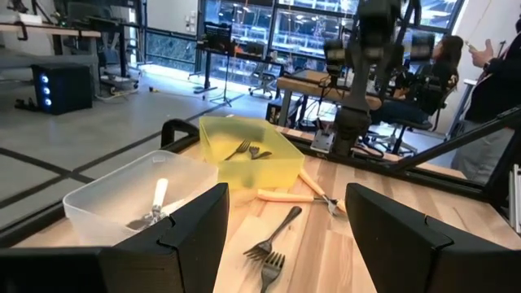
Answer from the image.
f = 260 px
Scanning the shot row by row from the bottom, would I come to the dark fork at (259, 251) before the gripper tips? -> Yes
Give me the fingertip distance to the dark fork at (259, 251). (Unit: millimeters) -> Around 286 mm
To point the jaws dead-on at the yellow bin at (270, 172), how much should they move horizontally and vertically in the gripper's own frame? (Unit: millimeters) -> Right: 3 mm, down: 164 mm
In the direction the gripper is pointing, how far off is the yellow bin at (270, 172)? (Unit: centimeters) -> Around 37.6 cm
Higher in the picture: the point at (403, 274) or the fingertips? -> The fingertips
